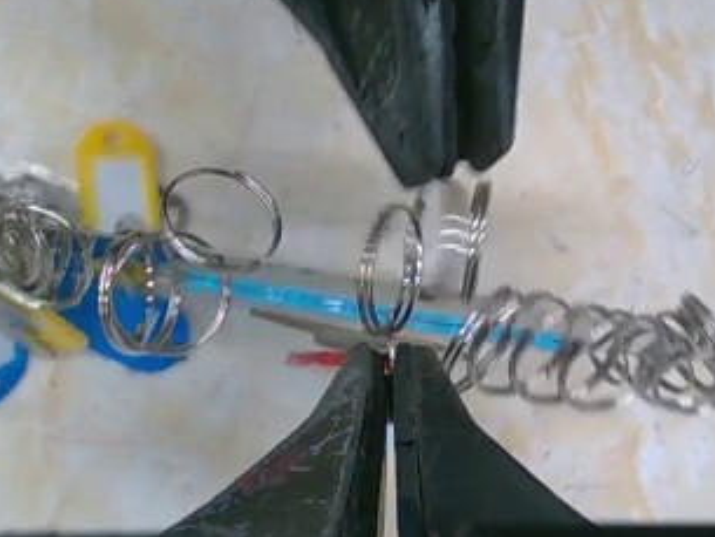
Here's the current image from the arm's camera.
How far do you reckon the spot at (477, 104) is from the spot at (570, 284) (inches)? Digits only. 7.8
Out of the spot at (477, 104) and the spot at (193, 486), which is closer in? spot at (477, 104)
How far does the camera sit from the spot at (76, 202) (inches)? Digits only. 10.6
